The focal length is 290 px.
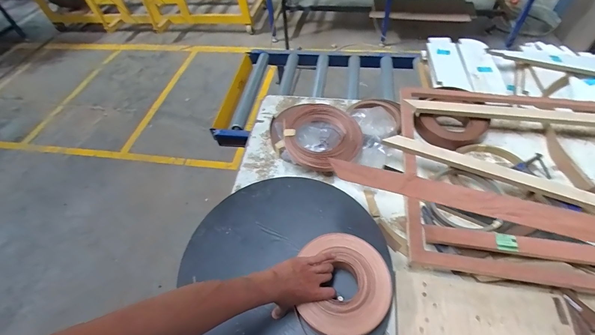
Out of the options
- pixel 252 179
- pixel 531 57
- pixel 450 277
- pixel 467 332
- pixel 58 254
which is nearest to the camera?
pixel 467 332

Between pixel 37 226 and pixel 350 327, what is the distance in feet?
6.048

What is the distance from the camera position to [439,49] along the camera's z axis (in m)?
1.347

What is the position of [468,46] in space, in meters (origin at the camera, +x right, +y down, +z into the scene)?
(0.792, -0.561, 1.331)

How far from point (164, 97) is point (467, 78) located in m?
2.131

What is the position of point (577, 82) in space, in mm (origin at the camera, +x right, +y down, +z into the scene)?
(1166, -352, 1194)

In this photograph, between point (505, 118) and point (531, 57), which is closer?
point (505, 118)

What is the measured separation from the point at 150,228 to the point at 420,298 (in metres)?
1.872

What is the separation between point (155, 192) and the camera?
1.931m

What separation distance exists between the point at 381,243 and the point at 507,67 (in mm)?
1163

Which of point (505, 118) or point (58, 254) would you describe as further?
point (58, 254)

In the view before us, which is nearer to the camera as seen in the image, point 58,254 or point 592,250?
point 592,250

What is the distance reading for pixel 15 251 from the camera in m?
1.541

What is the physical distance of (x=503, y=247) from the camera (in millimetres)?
638

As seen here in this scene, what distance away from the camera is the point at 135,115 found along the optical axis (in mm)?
2223

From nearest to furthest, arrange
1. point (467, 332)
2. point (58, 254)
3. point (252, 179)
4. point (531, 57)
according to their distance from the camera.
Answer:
point (467, 332) → point (252, 179) → point (531, 57) → point (58, 254)

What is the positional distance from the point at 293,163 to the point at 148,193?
149.2cm

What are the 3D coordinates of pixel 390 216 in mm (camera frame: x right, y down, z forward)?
(244, 129, 753)

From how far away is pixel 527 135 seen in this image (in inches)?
35.05

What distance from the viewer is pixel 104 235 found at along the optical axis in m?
1.604

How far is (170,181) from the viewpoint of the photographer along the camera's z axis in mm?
1930

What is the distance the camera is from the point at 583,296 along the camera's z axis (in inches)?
22.95

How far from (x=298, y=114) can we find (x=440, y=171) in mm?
435
